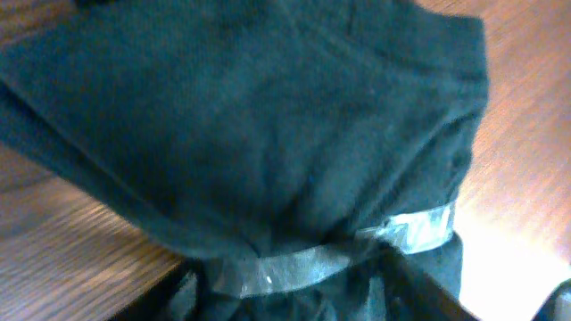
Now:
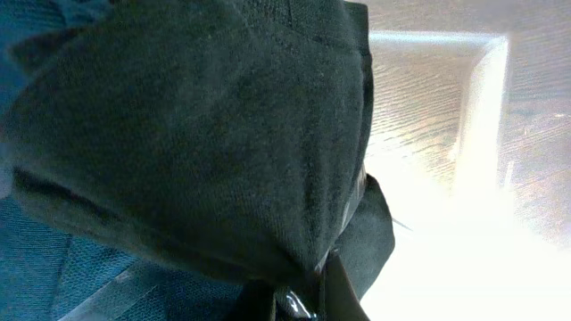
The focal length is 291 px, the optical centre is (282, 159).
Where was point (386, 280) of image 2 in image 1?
out of view
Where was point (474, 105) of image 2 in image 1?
out of view
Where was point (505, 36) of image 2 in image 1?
out of view
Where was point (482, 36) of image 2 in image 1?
out of view
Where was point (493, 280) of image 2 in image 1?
out of view
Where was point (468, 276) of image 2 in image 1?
out of view
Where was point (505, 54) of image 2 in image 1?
out of view
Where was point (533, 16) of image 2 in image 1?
out of view
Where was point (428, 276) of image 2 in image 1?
out of view
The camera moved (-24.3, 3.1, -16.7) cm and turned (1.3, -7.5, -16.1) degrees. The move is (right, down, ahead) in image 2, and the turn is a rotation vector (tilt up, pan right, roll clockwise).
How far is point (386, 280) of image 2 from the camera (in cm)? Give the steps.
Match in image 1: out of view, so can't triangulate
Depth ≈ 26.5 cm
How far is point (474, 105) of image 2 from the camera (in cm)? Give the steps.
Match in image 1: out of view, so can't triangulate
Depth ≈ 22.9 cm
